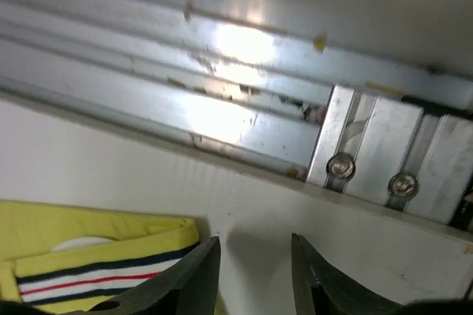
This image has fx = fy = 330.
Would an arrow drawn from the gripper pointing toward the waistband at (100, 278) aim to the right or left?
left
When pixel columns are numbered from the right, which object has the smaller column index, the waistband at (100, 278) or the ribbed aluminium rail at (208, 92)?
the ribbed aluminium rail
